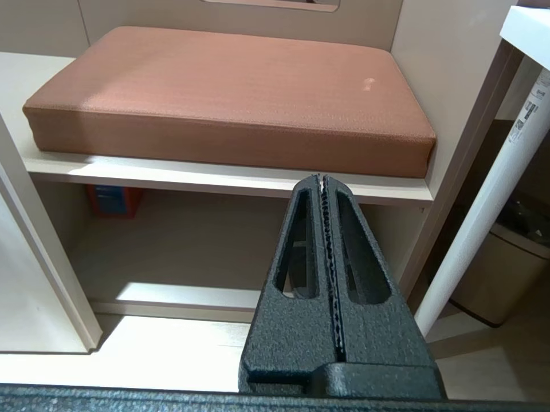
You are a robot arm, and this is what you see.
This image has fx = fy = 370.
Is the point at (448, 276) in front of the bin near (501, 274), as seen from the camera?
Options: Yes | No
Yes
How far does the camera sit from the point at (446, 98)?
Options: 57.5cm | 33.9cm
57.5cm
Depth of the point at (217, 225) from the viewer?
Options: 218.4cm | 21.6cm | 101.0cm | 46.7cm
101.0cm
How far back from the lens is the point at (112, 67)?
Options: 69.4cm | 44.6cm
69.4cm
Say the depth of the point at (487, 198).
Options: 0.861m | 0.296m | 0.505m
0.505m
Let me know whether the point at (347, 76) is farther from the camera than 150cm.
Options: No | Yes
No
